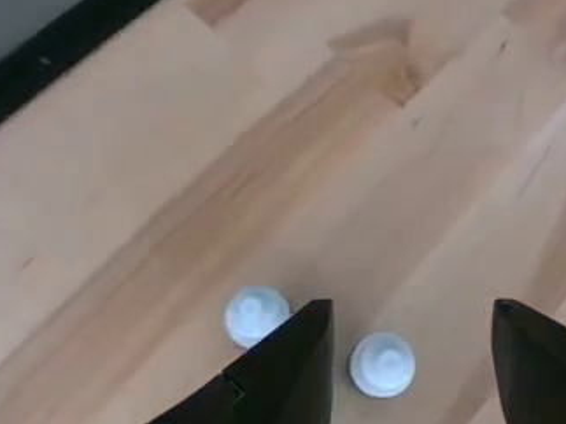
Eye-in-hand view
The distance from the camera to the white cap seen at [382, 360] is 0.14 m.
